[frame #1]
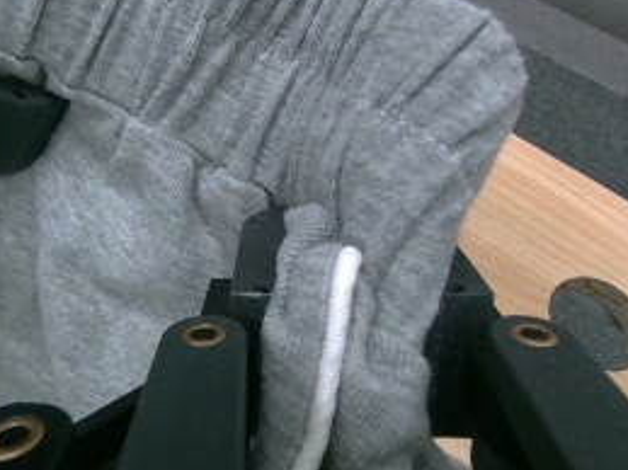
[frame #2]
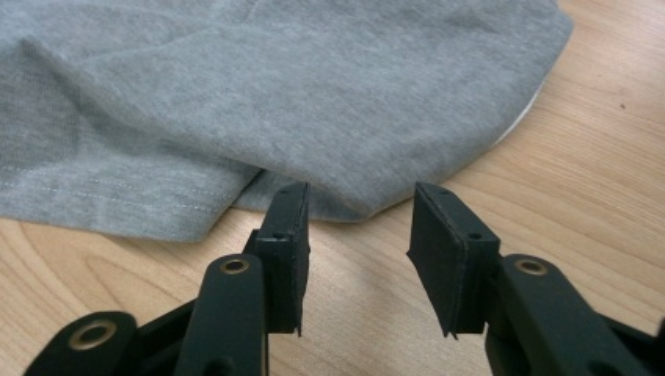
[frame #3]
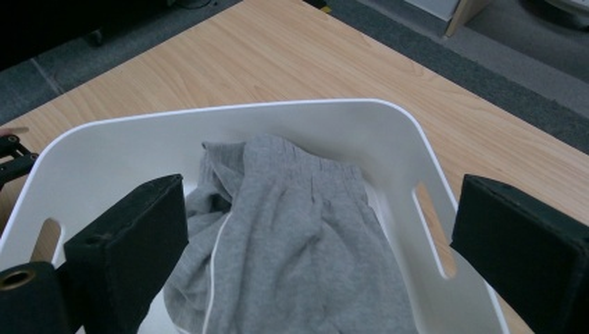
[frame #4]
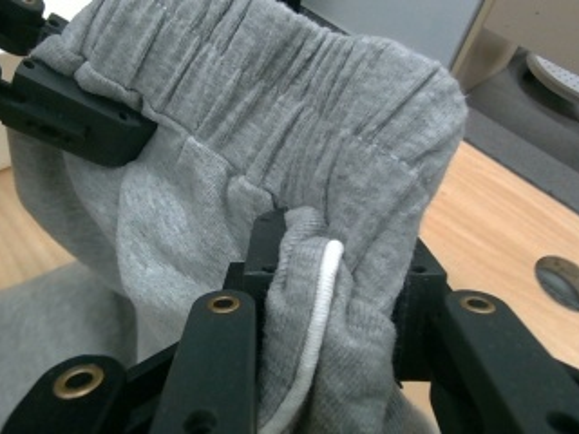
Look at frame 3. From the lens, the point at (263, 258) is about 190mm away.
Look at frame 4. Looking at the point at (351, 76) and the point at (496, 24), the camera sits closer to the point at (351, 76).
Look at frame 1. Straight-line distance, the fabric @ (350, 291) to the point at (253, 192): 29mm.
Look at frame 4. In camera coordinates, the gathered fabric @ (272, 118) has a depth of 93mm.
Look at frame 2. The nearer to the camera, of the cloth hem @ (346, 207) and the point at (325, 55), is the cloth hem @ (346, 207).
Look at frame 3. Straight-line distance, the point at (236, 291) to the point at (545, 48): 1752mm.
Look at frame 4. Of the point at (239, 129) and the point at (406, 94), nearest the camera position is the point at (406, 94).
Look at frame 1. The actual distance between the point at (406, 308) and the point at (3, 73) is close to 76mm.
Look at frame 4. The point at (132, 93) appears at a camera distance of 101mm.
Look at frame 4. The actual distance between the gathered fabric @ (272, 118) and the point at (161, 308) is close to 55mm.
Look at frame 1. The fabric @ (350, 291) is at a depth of 75mm.
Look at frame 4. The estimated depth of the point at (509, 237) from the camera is 323mm.
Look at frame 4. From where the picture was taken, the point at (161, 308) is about 99mm away.
